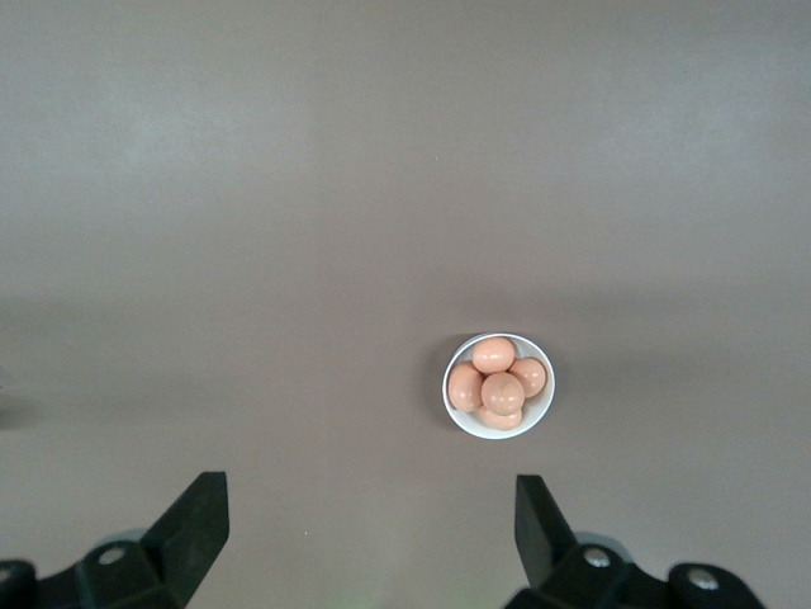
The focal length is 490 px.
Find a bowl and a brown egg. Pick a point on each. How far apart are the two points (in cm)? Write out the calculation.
Bowl: at (536, 406), depth ≈ 52.6 cm
Brown egg: at (527, 368), depth ≈ 51.5 cm
Offset in the image plane ≈ 4.4 cm
Depth offset = 52.6 − 51.5 = 1.1 cm
Straight-line distance = √(offset in the image plane² + depth offset²) = √(4.4² + 1.1²) = 4.5 cm
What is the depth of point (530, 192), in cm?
51.4
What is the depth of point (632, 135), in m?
0.503
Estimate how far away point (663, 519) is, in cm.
59.9
